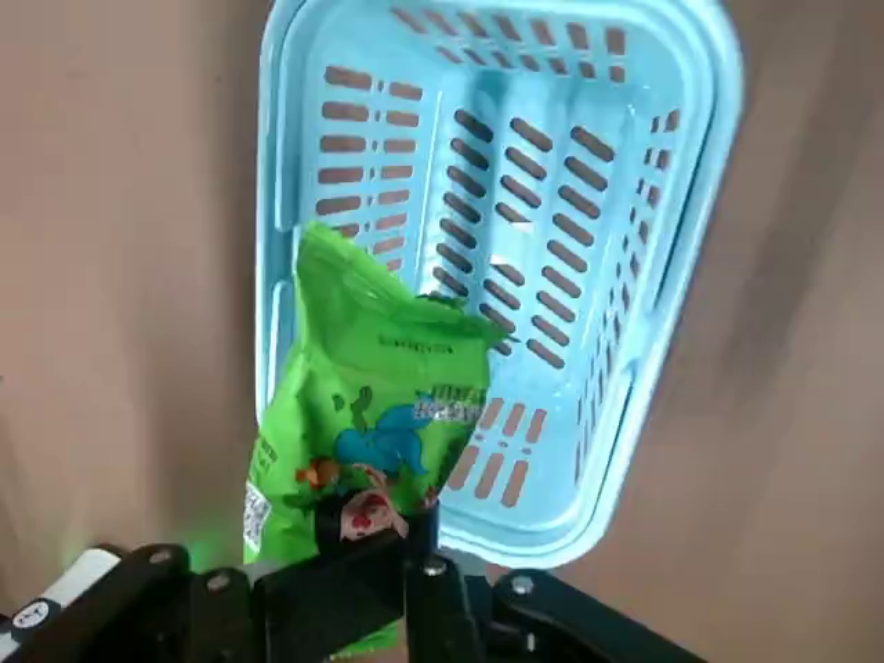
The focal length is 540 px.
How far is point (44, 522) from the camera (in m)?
0.83
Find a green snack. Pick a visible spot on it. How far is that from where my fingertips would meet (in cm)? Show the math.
Where the fingertips would meet: pixel (414, 521), depth ~ 15.6 cm
Green snack: pixel (373, 413), depth ~ 12.9 cm
Forward = object depth - fingertip depth = 12.9 - 15.6 = -2.7 cm
Right of the fingertips ~ -0.8 cm
Down from the fingertips ~ -3.5 cm
Total distance = sqrt(forward**2 + right**2 + down**2) = sqrt((-2.7)**2 + (-0.8)**2 + (-3.5)**2) = 4.5 cm
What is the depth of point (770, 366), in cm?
41.3
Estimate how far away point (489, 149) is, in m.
0.43
